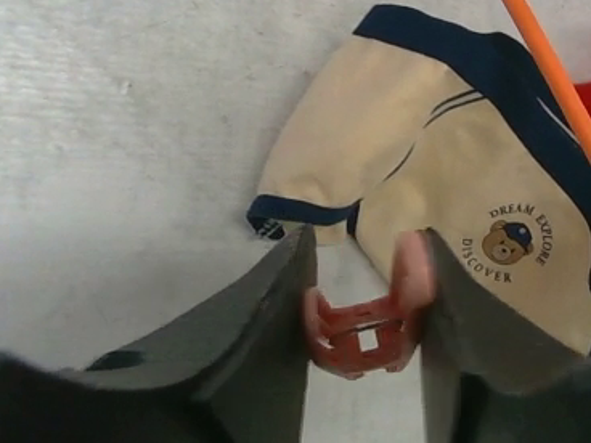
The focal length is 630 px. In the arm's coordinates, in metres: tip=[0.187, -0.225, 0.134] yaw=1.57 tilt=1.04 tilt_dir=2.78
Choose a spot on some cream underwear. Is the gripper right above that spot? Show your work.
Cream underwear: pixel (447, 166)
Spot straight below the gripper: (229, 223)
Offset right in the picture ~ 0.078 m
Offset up in the picture ~ 0.024 m
Picture right, in the arm's axes = (cos(yaw), sin(yaw)) = (cos(1.57), sin(1.57)) = (0.001, 1.000)
Picture up, in the arm's axes = (-sin(yaw), cos(yaw)) = (-1.000, 0.001)
Move = offset right * picture right + offset up * picture up = 0.078 * (0.001, 1.000) + 0.024 * (-1.000, 0.001) = (-0.024, 0.078) m
Goal = tip + move = (0.187, -0.225) + (-0.024, 0.078) = (0.163, -0.147) m
Distance to move = sqrt((-0.024)**2 + 0.078**2) = 0.082 m
Lined up (within 0.02 m)? 0.082 >= 0.02, so no
